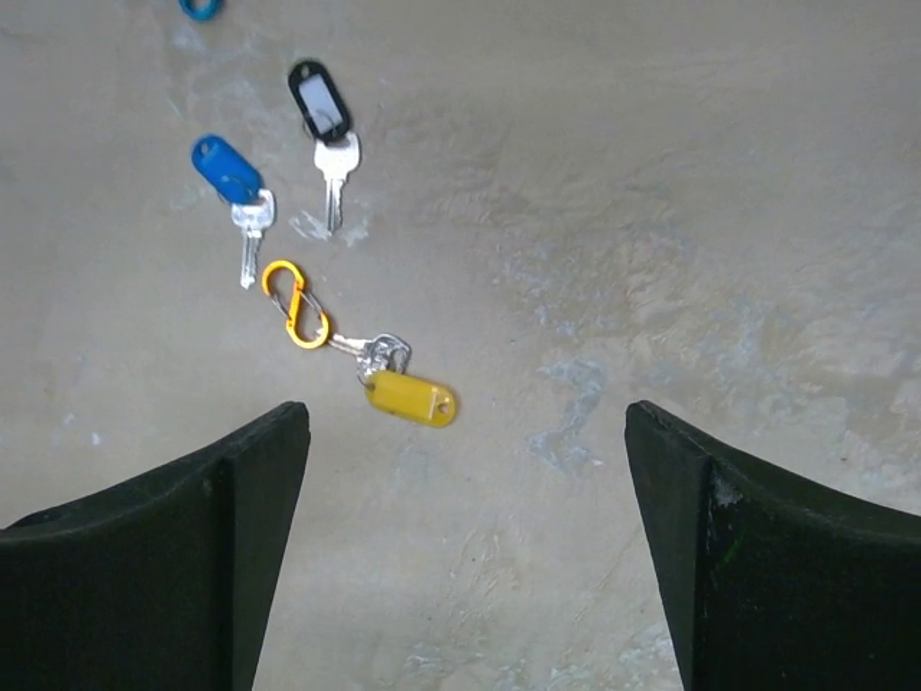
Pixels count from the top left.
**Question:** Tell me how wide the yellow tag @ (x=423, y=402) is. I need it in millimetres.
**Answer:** 21 millimetres

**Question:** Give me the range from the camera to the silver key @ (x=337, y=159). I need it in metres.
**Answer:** 0.297 metres

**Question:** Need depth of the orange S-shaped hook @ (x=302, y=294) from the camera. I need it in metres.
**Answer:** 0.298 metres

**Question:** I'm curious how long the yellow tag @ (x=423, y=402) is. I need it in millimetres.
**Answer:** 47 millimetres

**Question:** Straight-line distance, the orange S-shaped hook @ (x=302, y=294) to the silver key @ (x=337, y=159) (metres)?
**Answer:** 0.074 metres

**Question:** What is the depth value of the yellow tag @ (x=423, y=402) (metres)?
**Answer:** 0.287 metres

